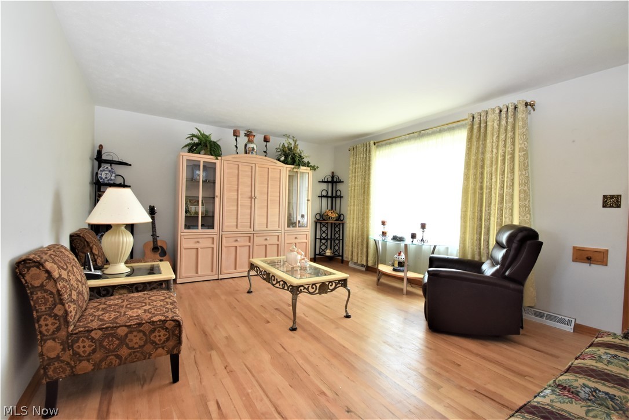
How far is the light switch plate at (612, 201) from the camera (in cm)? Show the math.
Endpoints: (602, 201), (621, 201)
Actual span ≈ 17.1 cm
Apparent span = 621 - 602 = 19 px
Focal length ≈ 260 px
Depth = focal length · actual span / apparent span = 260 · 17.1 / 19 = 234.0 cm
